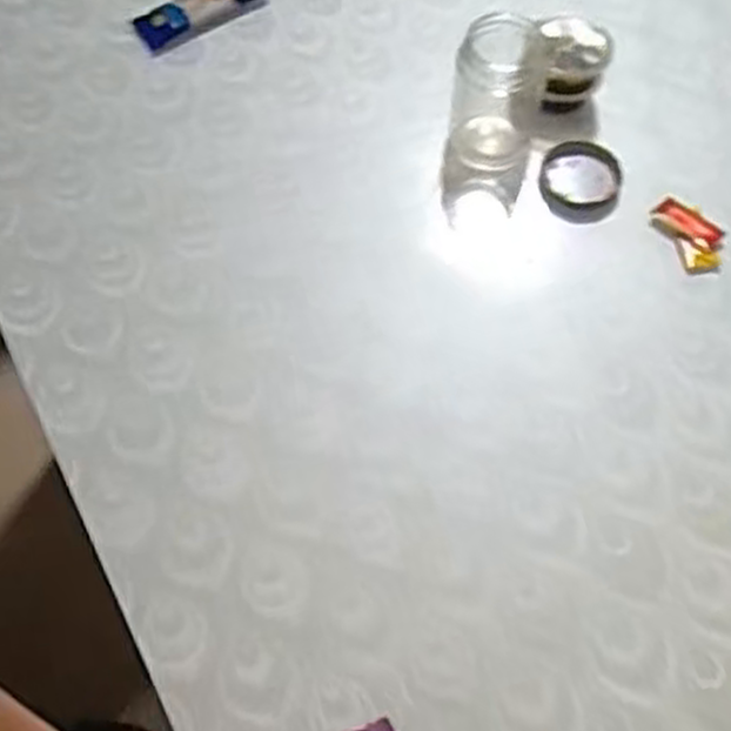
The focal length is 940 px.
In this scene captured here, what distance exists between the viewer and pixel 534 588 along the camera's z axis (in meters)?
0.608

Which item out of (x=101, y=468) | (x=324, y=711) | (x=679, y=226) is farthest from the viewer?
(x=679, y=226)

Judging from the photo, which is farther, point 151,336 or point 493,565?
point 151,336

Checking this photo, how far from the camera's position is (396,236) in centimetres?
74.9

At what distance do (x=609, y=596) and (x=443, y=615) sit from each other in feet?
0.350

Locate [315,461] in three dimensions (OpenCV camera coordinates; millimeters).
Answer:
(-35, 66, 652)

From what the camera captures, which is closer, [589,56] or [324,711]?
[324,711]

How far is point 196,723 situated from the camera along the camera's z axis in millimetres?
574

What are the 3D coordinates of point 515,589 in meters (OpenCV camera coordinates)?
(0.096, 0.143, 0.607)

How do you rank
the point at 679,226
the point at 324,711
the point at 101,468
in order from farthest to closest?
the point at 679,226, the point at 101,468, the point at 324,711

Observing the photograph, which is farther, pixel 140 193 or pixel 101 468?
pixel 140 193

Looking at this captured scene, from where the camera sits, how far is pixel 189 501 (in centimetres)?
63.0

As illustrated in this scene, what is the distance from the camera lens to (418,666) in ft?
1.919

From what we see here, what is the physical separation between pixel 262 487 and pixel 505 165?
0.338 m

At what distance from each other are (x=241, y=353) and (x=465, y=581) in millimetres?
230

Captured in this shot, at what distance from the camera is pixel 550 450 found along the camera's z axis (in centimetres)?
65.6

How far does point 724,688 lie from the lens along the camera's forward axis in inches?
22.48

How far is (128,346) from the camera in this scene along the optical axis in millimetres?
693

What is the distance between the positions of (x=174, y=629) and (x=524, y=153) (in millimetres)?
460

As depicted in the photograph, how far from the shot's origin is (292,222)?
75.0cm

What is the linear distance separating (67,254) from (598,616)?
1.535 feet

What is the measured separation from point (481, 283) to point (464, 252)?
0.031 meters

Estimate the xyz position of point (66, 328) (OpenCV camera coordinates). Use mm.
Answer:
(-223, -28, 697)
